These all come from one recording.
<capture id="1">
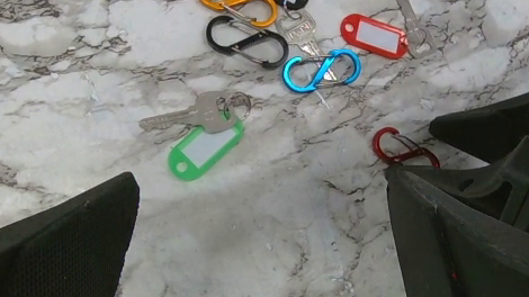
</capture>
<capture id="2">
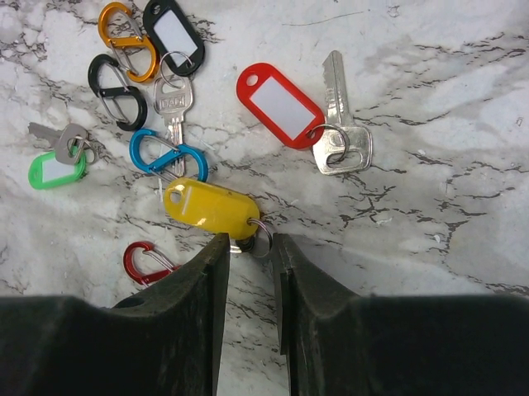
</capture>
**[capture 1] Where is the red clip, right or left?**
Right.

